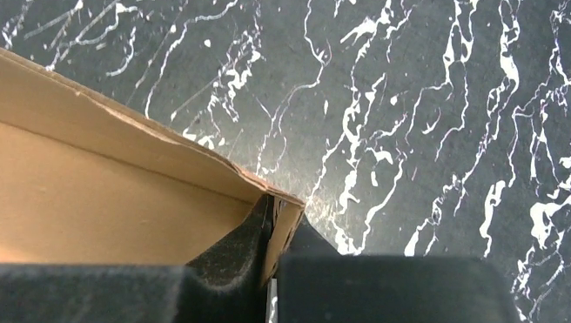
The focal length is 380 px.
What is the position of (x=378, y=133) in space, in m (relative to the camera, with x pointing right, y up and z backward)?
(0.076, 0.023, -0.305)

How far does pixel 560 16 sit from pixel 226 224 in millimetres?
367

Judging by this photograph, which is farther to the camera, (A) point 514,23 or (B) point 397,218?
(A) point 514,23

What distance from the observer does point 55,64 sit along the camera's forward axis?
26.4cm

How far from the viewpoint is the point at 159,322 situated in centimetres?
3.1

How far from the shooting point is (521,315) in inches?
12.45

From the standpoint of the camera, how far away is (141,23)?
27.7cm

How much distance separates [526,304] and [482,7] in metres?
0.266

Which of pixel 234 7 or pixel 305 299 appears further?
pixel 234 7

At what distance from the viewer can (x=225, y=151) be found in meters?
0.282

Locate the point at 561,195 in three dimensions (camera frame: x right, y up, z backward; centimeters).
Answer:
(25.3, -3.1, -33.4)

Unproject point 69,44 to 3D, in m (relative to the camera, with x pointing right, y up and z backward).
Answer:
(-0.152, 0.082, -0.266)

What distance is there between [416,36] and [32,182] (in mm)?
311

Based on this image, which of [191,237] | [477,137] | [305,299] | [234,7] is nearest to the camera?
[305,299]

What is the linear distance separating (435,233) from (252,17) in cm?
22.8

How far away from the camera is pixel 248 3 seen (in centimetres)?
29.4

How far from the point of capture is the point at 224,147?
28.1 cm

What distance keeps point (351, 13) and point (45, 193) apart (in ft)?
0.860

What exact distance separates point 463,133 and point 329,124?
121 millimetres

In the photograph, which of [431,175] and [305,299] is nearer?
[305,299]

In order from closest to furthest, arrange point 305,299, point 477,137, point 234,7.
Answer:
point 305,299
point 234,7
point 477,137

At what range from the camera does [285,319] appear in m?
0.030

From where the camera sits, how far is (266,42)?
0.964 ft
